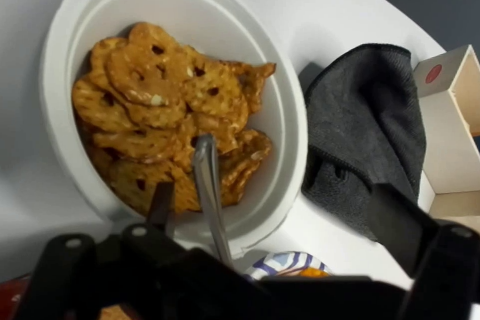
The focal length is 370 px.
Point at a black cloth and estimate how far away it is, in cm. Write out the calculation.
Position in the image: (367, 138)
Edges: (362, 234), (366, 44)
Span in pixels = sqrt((366 - 362)^2 + (234 - 44)^2) = 190 px
Real span: about 16.2 cm
Depth = focal length * real span / span in pixels = 370 * 16.2 / 190 = 31.5 cm
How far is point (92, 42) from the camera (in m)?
0.186
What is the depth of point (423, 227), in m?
0.125
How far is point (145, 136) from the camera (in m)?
0.191
